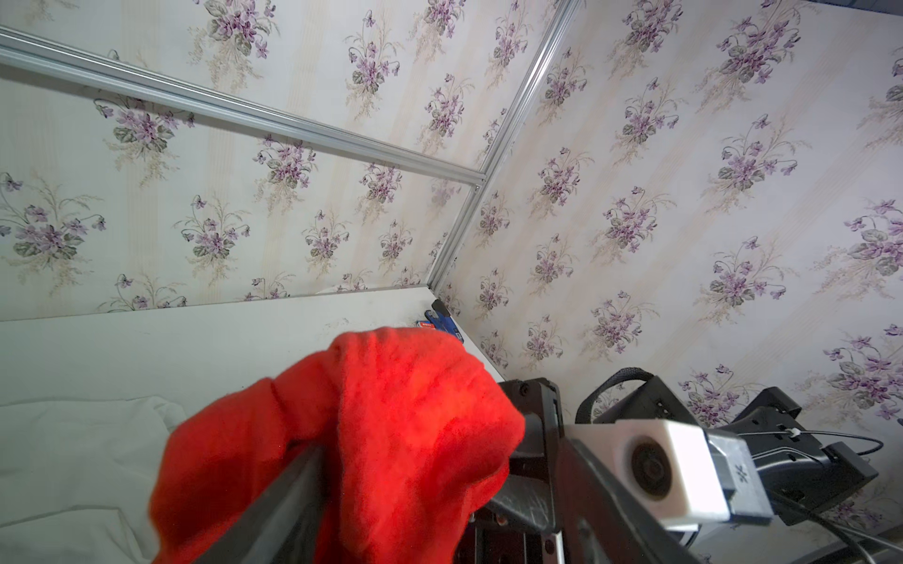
Relative to the jaws, the side-to-side position of the red cloth at pixel (415, 419) is 0.8 cm left.
The along-axis distance from the fingertips to the red cloth at pixel (415, 419) works out to 0.6 cm.
